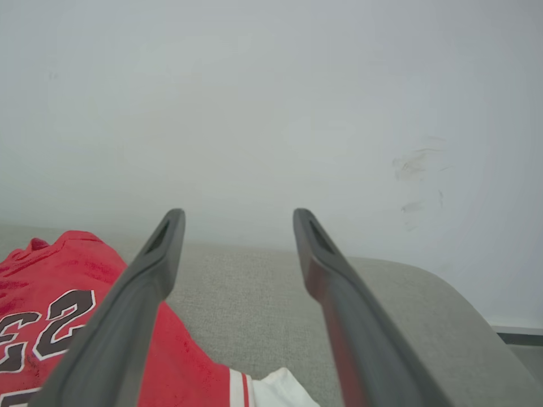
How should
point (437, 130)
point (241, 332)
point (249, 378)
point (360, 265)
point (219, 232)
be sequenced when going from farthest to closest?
point (219, 232)
point (437, 130)
point (360, 265)
point (241, 332)
point (249, 378)

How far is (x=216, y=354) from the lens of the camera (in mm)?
259

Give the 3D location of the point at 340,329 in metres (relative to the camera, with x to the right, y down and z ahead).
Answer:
(0.017, 0.031, 0.070)

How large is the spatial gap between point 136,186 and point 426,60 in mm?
619

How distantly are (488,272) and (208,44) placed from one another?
778mm

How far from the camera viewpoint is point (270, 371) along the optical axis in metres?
0.255

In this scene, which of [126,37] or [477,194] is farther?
[477,194]

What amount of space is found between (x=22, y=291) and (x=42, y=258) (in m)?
0.081

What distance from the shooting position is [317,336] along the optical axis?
0.984 ft

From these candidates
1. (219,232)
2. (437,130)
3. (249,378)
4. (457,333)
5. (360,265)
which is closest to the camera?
(249,378)

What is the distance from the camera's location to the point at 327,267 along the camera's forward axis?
0.267 feet

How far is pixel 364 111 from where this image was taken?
53.1 centimetres

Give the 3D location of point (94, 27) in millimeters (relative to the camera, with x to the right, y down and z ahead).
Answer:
(-330, -332, 467)

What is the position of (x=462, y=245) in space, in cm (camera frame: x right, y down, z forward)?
(41.5, 9.2, 64.6)

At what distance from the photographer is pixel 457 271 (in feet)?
2.215

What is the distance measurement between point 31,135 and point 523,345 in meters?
1.304

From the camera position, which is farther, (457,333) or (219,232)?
(219,232)

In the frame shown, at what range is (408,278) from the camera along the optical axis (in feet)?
1.419

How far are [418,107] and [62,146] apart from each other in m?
0.738

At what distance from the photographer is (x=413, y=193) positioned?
597 millimetres

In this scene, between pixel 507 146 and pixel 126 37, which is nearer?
pixel 126 37

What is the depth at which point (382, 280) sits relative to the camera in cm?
41.5

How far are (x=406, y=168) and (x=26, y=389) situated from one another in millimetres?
631
